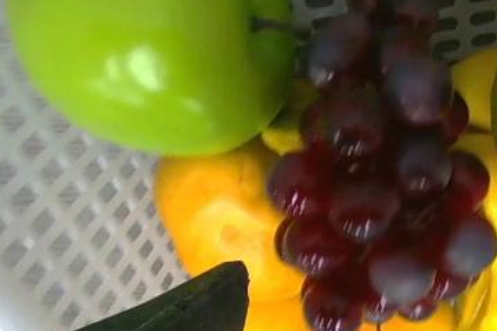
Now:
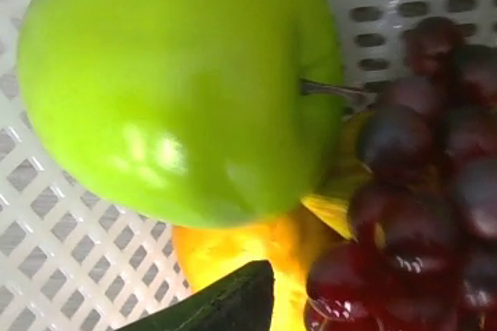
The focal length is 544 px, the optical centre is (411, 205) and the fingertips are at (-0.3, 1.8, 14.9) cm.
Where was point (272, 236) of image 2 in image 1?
[240, 177]
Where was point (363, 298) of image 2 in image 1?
[315, 195]
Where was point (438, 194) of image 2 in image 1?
[373, 94]
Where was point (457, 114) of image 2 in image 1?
[387, 32]
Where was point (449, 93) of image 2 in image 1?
[383, 25]
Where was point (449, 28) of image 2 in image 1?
out of view
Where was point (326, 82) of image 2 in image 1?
[274, 18]
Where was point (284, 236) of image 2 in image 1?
[251, 175]
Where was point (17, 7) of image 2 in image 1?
out of view
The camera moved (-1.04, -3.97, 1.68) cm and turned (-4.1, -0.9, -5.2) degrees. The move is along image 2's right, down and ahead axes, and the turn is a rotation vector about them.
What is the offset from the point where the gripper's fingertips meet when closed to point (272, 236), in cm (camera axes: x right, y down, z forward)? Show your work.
Same point in image 1: (240, 177)
Lens distortion: small
With the camera's turn undone = (240, 177) rotated by (4.1, 0.9, 5.2) degrees = (253, 123)
Shift in y = 123 - 236 = -113 px
Pixels from centre = 123 - 205 = -82 px
Depth = (focal length · move down - pixels from centre · move ahead) / shift = (544 · (-3.97) - (-82) · 1.68) / (-113) = (-2159.68 - (-137.76)) / (-113) = -2021.92 / (-113) = 17.9 cm
Right of the camera = (x - centre x) · depth / focal length = (272 - 411) · 17.9 / 544 = -4.6 cm
Down from the camera = (y - centre y) · depth / focal length = (236 - 205) · 17.9 / 544 = 1.0 cm
Offset = (right, down, depth) - fingertips = (-4.6, 1.0, 17.9) - (-0.3, 1.8, 14.9) = (-4.3, -0.8, 3.0) cm
If I closed now, would that point be between the fingertips? no
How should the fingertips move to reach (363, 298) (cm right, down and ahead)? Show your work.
Same point in image 1: (315, 195)
Lens distortion: small
With the camera's turn undone = (315, 195) rotated by (4.1, 0.9, 5.2) degrees = (326, 148)
Shift in y = 148 - 298 = -150 px
Pixels from centre = 148 - 205 = -57 px
Depth = (focal length · move down - pixels from centre · move ahead) / shift = (544 · (-3.97) - (-57) · 1.68) / (-150) = (-2159.68 - (-95.76)) / (-150) = -2063.92 / (-150) = 13.8 cm
Right of the camera = (x - centre x) · depth / focal length = (363 - 411) · 13.8 / 544 = -1.2 cm
Down from the camera = (y - centre y) · depth / focal length = (298 - 205) · 13.8 / 544 = 2.4 cm
Offset = (right, down, depth) - fingertips = (-1.2, 2.4, 13.8) - (-0.3, 1.8, 14.9) = (-0.9, 0.6, -1.1) cm
If I closed now, would that point be between the fingertips? yes
